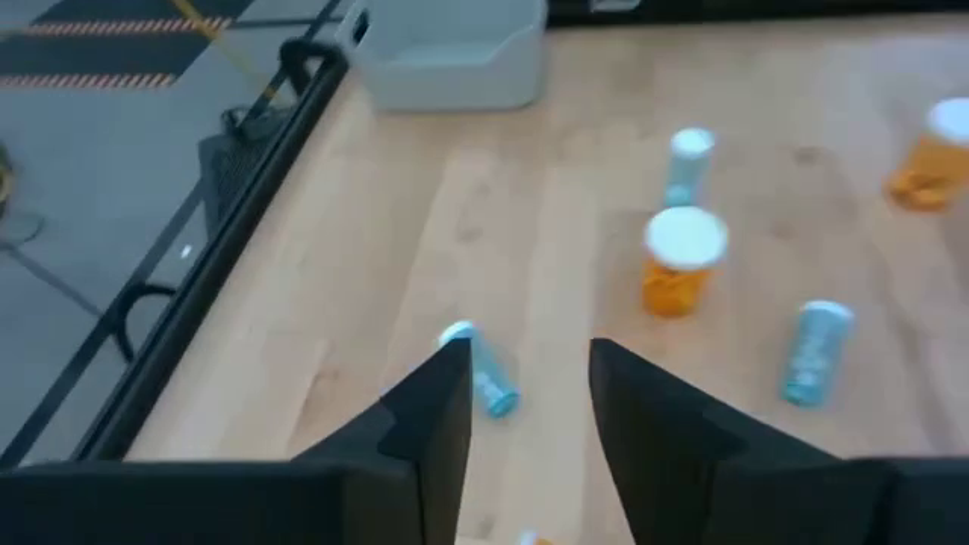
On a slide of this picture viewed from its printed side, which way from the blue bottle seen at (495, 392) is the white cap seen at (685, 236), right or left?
right
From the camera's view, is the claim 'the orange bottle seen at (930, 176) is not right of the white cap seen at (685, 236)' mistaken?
yes
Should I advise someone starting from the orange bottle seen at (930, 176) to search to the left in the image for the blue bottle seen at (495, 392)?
yes
